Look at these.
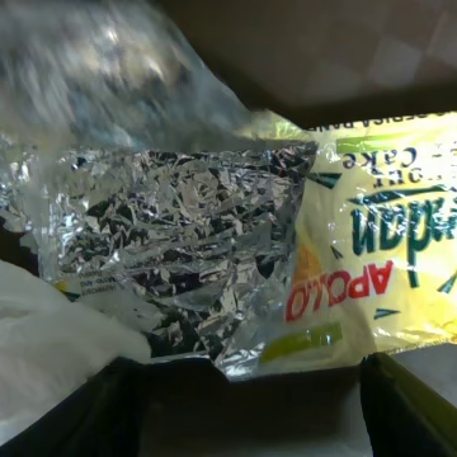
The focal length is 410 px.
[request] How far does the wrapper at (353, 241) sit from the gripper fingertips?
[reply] About 39 millimetres
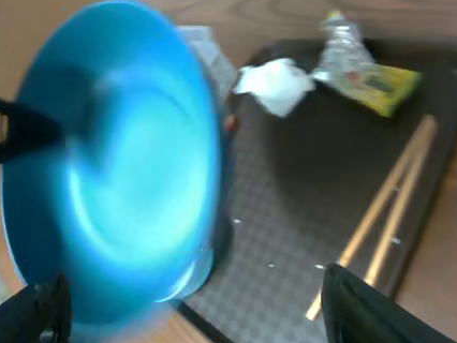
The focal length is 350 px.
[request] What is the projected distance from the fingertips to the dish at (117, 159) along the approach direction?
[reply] About 163 millimetres
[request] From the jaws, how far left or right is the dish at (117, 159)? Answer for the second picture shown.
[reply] 61 millimetres left
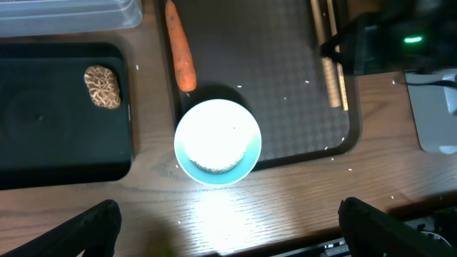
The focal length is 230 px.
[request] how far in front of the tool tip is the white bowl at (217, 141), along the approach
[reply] About 240 millimetres
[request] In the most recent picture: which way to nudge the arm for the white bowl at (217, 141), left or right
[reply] Left
